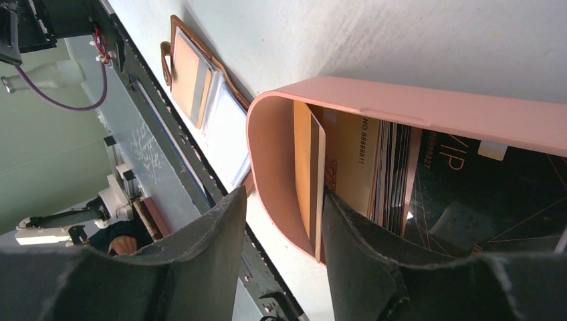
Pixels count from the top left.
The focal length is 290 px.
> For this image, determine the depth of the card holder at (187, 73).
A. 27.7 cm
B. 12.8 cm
A
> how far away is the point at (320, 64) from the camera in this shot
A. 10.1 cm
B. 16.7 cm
B
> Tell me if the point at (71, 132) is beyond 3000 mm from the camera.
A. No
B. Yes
A
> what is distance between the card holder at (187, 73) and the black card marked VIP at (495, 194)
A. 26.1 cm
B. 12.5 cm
A
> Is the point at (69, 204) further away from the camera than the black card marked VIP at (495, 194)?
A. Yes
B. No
A
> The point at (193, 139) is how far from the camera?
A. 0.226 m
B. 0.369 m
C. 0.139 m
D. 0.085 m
B
